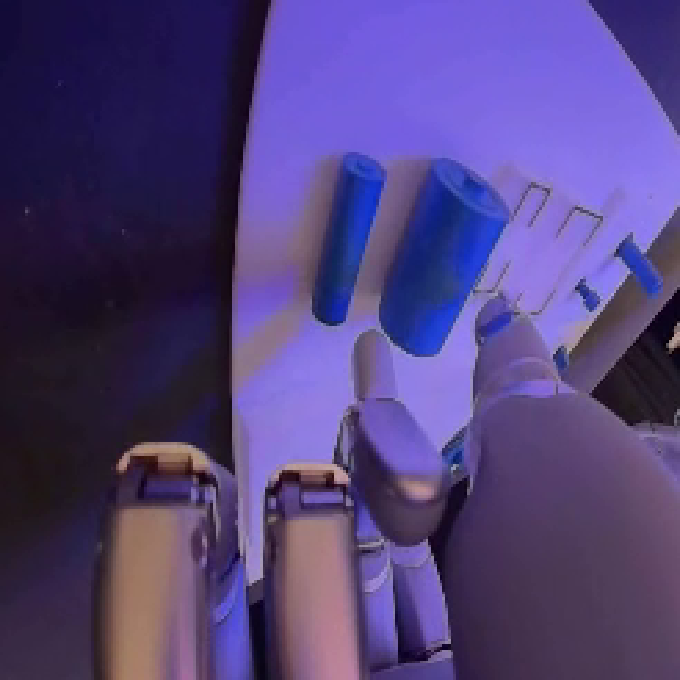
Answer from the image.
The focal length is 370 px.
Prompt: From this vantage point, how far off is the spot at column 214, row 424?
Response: Around 17.0 cm.

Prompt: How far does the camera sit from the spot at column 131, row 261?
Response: Around 11.1 cm.

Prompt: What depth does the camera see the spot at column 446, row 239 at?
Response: Around 12.4 cm.

